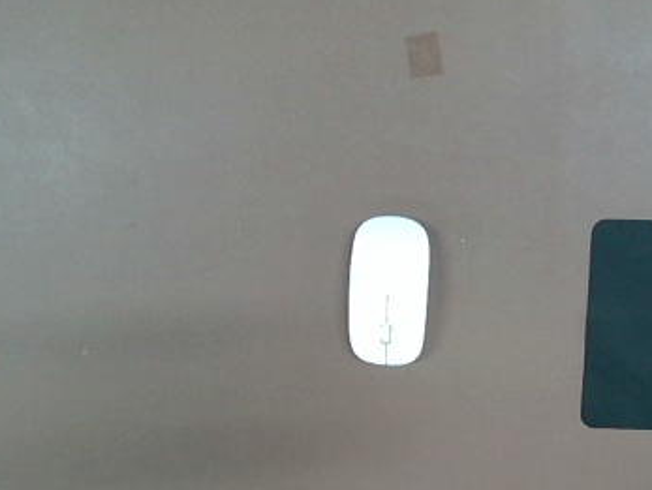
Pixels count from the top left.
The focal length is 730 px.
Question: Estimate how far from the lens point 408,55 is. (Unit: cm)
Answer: 53.6 centimetres.

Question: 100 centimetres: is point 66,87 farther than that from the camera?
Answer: No.

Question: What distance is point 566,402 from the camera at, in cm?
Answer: That's 53.6 centimetres.

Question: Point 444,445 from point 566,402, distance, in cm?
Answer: The distance is about 10.2 centimetres.

